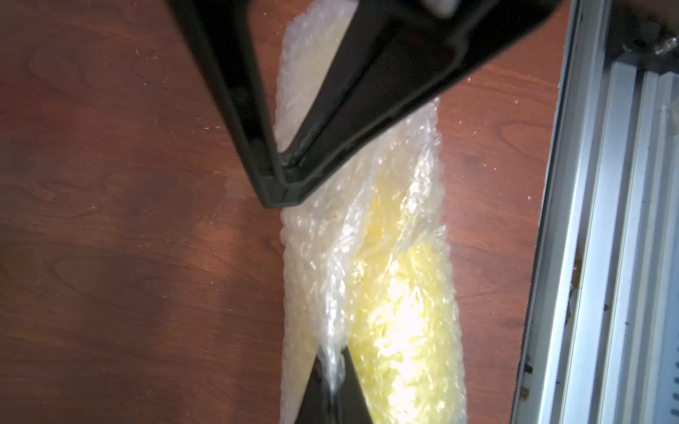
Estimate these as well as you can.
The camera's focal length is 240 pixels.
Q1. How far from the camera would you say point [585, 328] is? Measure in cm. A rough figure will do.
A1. 18 centimetres.

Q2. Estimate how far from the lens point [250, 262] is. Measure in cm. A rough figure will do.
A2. 17 centimetres.

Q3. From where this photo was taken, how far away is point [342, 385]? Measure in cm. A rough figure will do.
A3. 7 centimetres.

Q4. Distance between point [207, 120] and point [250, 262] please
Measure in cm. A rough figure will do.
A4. 10 centimetres.

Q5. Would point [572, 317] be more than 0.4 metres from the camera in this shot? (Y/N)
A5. N.

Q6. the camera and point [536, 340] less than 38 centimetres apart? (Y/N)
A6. Y.

